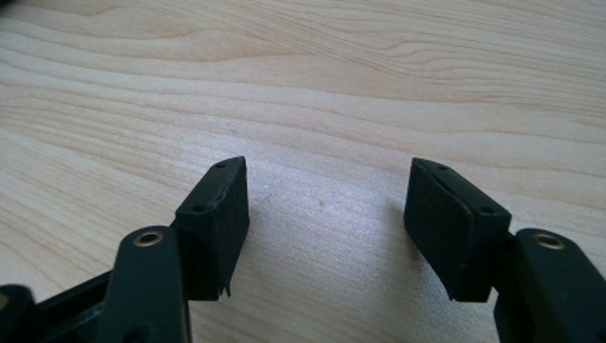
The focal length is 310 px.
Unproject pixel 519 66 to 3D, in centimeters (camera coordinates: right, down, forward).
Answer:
(10.2, -4.9, 14.4)

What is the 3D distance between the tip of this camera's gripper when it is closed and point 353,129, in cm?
3.0

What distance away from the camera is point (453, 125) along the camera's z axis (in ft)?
0.417

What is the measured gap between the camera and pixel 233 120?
0.128 m

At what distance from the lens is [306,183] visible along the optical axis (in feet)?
0.373

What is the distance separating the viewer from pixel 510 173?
11.6 centimetres

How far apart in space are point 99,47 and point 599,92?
232mm

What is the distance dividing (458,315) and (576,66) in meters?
0.134

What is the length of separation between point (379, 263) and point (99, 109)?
0.420ft

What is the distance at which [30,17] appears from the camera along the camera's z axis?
6.34 inches

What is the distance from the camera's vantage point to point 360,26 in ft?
0.518

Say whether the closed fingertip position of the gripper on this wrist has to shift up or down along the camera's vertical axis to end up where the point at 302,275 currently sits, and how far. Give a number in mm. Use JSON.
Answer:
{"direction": "down", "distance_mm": 26}

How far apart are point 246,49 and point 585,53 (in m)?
0.163

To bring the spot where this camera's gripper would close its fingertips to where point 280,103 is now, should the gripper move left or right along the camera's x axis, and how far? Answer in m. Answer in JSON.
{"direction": "left", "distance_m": 0.018}

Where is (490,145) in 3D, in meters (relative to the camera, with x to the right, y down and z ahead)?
(0.075, -0.010, 0.122)

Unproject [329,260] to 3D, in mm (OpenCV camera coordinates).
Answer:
(9, 29, 100)

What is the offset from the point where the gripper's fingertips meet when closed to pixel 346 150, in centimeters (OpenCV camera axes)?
(0.8, -1.4, 0.8)

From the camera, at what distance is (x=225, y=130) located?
12.5 centimetres

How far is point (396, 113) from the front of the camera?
0.427 feet

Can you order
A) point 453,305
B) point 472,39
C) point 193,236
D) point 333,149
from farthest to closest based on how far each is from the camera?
1. point 472,39
2. point 333,149
3. point 453,305
4. point 193,236

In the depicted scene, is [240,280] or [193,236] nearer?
[193,236]

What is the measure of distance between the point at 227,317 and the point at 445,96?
12.1 centimetres

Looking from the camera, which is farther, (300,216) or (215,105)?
(215,105)

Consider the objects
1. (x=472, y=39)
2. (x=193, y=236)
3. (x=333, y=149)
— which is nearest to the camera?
(x=193, y=236)

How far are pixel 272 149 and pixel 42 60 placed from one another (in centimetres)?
12.1

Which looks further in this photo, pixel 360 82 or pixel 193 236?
pixel 360 82

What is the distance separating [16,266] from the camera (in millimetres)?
99
